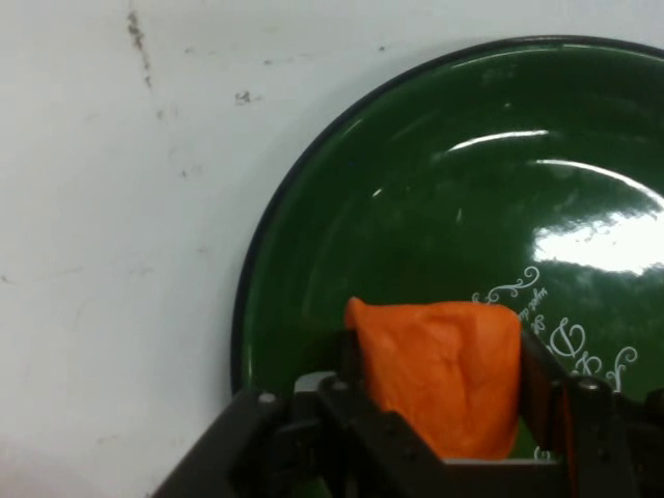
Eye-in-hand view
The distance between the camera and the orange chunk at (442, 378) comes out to 17.4 cm.
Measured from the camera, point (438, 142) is 25.2 cm away.
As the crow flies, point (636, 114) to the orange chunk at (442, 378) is 14.5 cm.
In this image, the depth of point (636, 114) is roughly 24.8 cm.
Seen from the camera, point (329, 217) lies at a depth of 24.4 cm.
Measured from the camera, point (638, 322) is 23.6 cm away.
